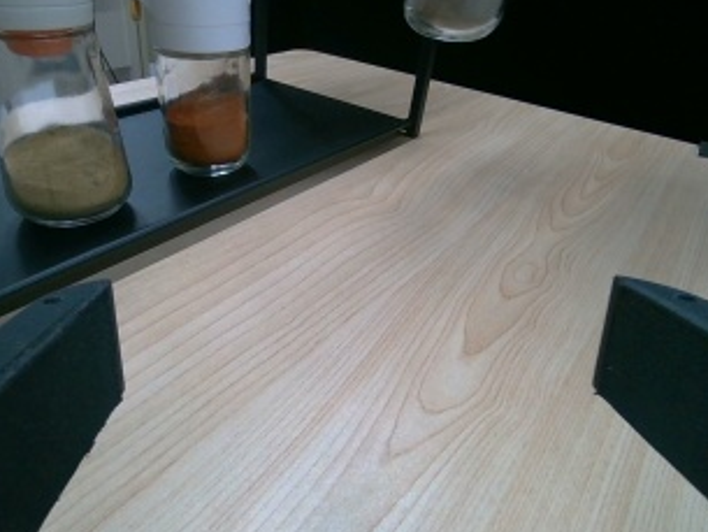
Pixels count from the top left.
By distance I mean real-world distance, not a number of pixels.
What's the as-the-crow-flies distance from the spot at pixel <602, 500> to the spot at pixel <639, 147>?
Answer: approx. 452 millimeters
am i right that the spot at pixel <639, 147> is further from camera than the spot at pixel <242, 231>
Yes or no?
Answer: yes
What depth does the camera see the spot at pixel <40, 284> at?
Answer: approx. 238 millimeters
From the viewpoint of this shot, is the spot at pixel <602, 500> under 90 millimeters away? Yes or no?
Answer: no
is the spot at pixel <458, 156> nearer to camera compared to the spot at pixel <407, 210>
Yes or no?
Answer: no
